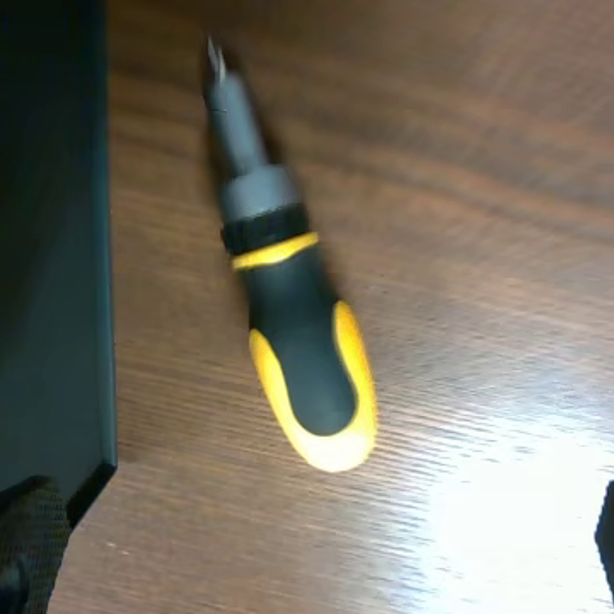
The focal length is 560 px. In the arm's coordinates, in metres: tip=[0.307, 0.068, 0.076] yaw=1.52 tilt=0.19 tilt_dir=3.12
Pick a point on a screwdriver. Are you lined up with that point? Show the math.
Screwdriver: pixel (307, 348)
Going straight down, the gripper lands at: (333, 387)
Offset right in the image ≈ -0.007 m
Offset up in the image ≈ 0.010 m
Image right, in the arm's axes = (cos(yaw), sin(yaw)) = (cos(1.52), sin(1.52)) = (0.051, 0.999)
Image up, in the arm's axes = (-sin(yaw), cos(yaw)) = (-0.999, 0.051)
Move = offset right * image right + offset up * image up = -0.007 * (0.051, 0.999) + 0.010 * (-0.999, 0.051) = (-0.010, -0.006) m
Target = tip + move = (0.307, 0.068) + (-0.010, -0.006) = (0.297, 0.062) m
Distance to move = sqrt((-0.010)^2 + (-0.006)^2) = 0.012 m
Lined up (within 0.02 m)? 0.012 < 0.02, so yes
